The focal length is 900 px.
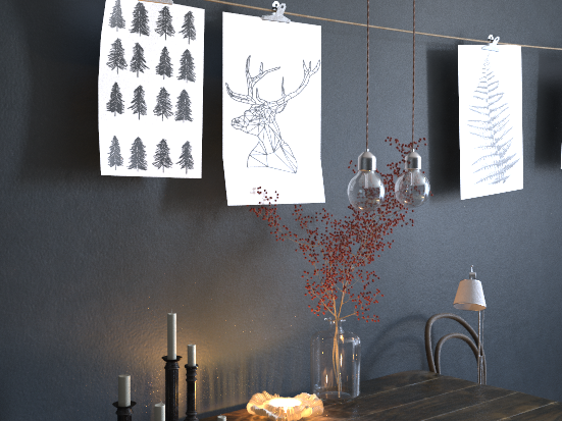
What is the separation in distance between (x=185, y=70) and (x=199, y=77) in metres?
0.06

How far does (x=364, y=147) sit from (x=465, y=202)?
705mm

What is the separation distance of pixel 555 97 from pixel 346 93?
4.87ft

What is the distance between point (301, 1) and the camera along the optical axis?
3355mm

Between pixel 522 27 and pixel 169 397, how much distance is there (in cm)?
263

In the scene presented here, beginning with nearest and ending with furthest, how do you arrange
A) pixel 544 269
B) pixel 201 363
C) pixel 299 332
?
pixel 201 363, pixel 299 332, pixel 544 269

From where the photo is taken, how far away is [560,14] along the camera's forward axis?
14.8 ft

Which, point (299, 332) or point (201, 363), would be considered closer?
point (201, 363)

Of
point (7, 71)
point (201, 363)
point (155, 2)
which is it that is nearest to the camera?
point (7, 71)

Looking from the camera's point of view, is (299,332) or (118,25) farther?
(299,332)

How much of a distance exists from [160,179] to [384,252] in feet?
3.76

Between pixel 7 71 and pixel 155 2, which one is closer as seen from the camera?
pixel 7 71

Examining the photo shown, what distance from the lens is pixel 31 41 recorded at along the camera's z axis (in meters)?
2.65

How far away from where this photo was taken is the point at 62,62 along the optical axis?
2.72m

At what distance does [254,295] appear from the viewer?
3.28 metres

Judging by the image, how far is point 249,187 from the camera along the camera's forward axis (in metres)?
3.09

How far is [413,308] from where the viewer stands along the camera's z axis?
387 centimetres

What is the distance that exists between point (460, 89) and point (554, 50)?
906 mm

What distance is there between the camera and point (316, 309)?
3186 millimetres

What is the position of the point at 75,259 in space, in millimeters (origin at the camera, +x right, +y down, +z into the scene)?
(-634, 151, 2784)

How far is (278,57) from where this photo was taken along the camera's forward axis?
3170mm

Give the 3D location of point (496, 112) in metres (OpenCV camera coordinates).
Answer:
(0.96, -0.44, 4.04)

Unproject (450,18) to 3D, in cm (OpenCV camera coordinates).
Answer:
(74, -83, 394)
